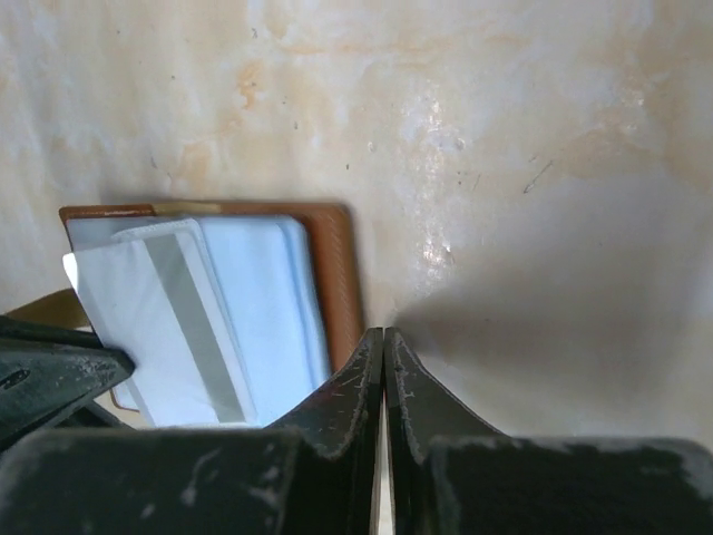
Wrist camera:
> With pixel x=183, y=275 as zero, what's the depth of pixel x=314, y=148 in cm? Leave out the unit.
-4.0
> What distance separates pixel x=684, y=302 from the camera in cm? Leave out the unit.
9.5
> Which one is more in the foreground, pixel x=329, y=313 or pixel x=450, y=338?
pixel x=450, y=338
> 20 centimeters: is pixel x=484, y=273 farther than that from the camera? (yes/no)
no
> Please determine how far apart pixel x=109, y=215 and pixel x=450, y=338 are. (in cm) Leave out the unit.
15.1
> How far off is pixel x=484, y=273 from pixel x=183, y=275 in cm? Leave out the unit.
11.8
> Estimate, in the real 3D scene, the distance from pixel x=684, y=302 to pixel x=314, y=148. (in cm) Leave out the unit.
10.7
